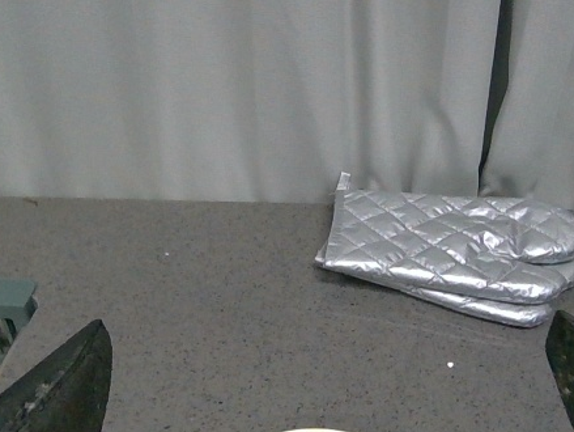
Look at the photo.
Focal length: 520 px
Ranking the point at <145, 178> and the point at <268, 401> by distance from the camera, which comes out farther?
The point at <145, 178>.
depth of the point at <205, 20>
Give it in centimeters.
52.9 centimetres.
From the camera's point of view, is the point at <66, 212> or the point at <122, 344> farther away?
The point at <66, 212>.
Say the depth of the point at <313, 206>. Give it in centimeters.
63.8 centimetres.
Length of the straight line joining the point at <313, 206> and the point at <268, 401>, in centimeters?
29.0 centimetres.
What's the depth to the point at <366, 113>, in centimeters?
59.3 centimetres.
